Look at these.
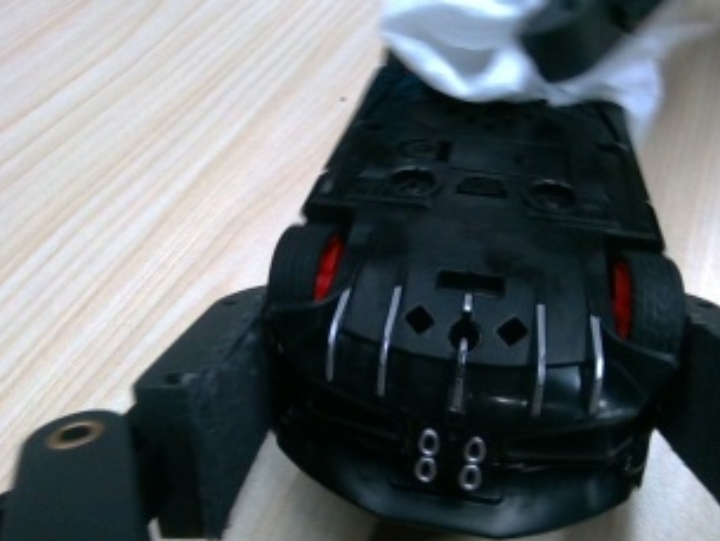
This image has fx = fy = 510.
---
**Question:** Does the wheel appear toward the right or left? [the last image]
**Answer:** Right

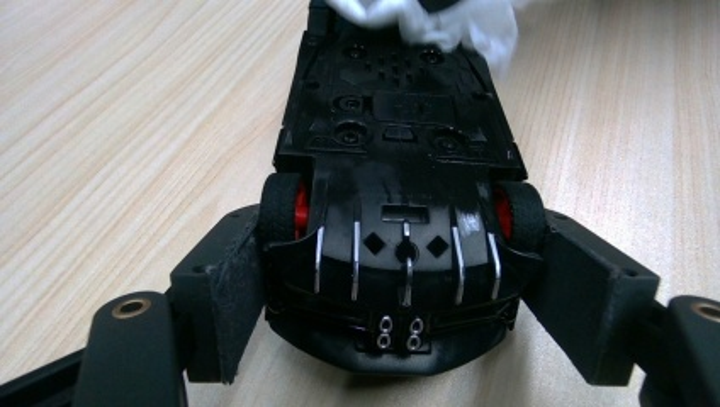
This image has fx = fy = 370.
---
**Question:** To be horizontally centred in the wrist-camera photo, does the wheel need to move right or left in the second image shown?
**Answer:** Left

